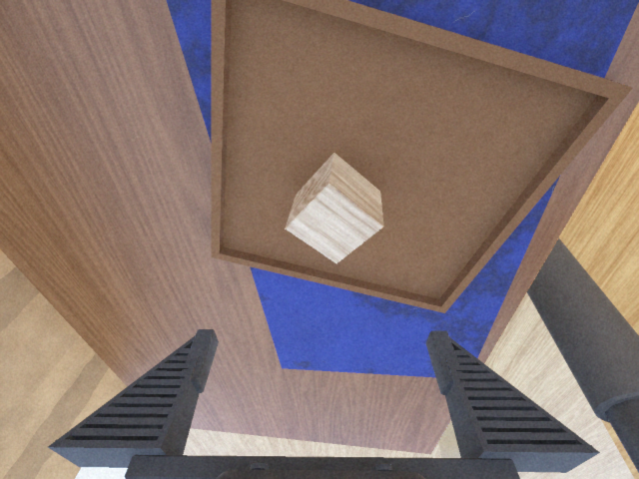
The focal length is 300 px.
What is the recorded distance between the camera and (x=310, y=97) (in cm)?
19.2

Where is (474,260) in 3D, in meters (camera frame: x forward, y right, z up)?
(0.253, 0.130, -0.018)

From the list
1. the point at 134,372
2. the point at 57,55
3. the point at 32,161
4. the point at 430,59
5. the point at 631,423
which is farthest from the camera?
the point at 134,372

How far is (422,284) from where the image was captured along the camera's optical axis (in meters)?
0.29

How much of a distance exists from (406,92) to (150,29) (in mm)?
159

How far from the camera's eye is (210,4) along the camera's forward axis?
16.9 centimetres

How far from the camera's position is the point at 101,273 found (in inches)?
13.07

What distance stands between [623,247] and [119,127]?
81.9 cm

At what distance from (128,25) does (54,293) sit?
0.34 m

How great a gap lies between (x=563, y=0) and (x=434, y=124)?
3.14 inches

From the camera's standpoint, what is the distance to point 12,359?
0.46 meters

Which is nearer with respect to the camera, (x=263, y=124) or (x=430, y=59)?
(x=430, y=59)

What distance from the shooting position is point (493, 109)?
7.28 inches

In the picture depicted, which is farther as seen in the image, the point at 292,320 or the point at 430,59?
the point at 292,320

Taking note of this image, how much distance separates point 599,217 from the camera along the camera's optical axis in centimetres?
63.8

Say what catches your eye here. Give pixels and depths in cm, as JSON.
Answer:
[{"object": "tray", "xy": [395, 130], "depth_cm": 19.9}, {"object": "cube", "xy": [335, 210], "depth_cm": 18.8}]

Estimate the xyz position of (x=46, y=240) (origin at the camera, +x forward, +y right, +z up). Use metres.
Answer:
(0.308, -0.278, -0.002)

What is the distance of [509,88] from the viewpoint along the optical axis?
177mm
